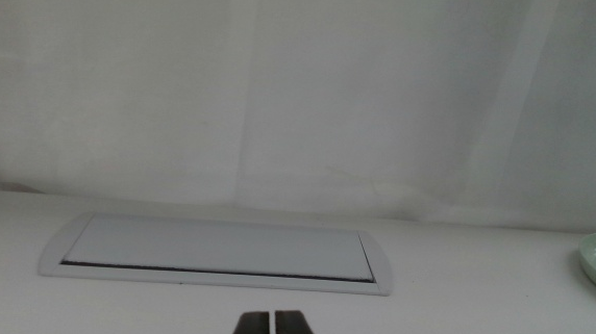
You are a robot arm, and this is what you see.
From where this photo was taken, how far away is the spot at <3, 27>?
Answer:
47.7 centimeters
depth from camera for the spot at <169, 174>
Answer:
55.9 centimeters
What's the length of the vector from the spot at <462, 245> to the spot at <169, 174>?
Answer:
35.4 centimeters
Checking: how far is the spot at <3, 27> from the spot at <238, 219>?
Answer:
31.8 centimeters
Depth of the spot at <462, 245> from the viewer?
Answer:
55.7 centimeters
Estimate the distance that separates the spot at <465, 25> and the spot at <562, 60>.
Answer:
12.4 centimeters
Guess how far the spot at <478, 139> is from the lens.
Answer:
56.8 centimeters
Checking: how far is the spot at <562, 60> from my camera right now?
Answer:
53.3 centimeters
